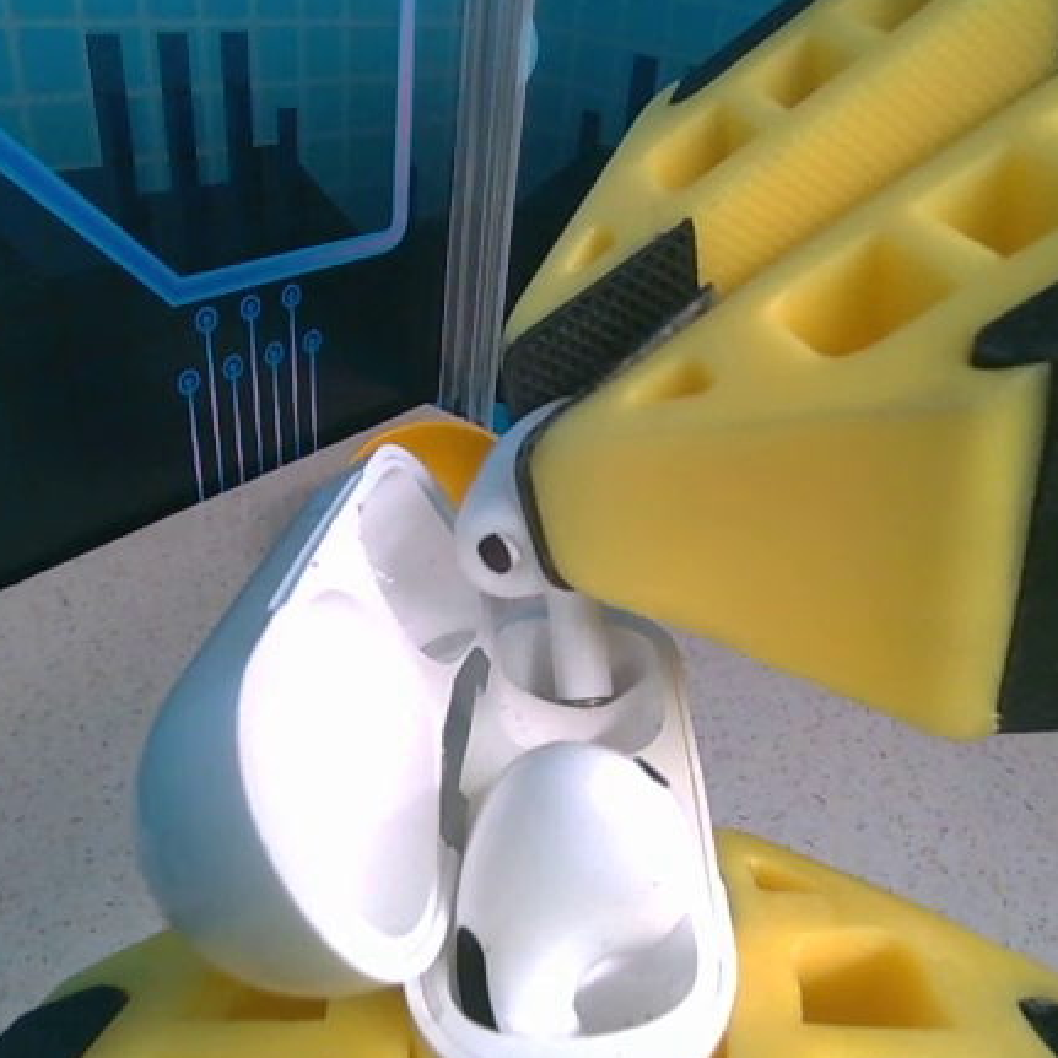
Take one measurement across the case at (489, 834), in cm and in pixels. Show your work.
Real span ≈ 3.9 cm
Opposite edges: (213, 634), (730, 1009)
Apparent span = √((730 - 213)² + (1009 - 634)²) = 639 px
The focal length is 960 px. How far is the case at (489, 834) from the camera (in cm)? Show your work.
Distance from the camera = focal length · real span / apparent span = 960 · 3.9 / 639 = 5.9 cm
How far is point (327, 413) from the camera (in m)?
0.757
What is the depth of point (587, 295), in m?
0.086
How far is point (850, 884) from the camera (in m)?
0.073
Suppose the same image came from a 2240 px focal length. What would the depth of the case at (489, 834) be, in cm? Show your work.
Distance from the camera = focal length · real span / apparent span = 2240 · 3.9 / 639 = 13.7 cm
